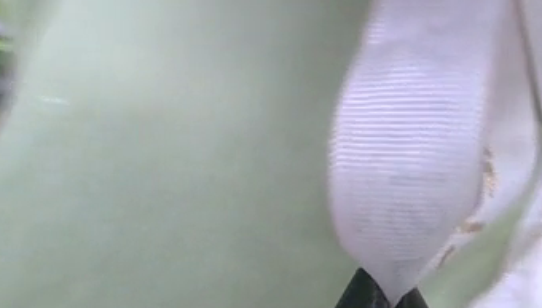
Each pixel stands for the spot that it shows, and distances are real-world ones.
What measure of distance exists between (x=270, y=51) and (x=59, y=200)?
7.3cm

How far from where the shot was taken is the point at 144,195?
0.21m

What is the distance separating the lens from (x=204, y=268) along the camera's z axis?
212mm

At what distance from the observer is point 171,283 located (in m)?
0.21

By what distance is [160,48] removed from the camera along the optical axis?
203 mm

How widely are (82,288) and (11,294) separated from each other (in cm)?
1.9

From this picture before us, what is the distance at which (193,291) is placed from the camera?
0.21m

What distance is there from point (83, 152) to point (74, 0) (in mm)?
41

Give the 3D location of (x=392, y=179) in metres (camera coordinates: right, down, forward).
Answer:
(0.020, 0.004, 0.113)

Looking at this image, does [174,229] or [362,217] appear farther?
[174,229]

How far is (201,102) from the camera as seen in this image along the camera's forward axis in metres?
0.20

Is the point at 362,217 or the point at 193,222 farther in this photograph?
the point at 193,222

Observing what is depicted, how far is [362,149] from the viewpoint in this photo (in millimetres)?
116

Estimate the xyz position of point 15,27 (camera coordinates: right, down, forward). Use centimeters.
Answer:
(-7.0, -3.5, 21.1)

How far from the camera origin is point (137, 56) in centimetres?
20.3

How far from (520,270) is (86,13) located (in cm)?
14.0

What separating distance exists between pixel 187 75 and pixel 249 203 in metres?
0.04

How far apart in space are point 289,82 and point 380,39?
0.275 feet

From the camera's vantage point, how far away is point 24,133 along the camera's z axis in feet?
0.67

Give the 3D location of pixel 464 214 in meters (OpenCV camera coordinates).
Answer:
(0.032, 0.010, 0.110)
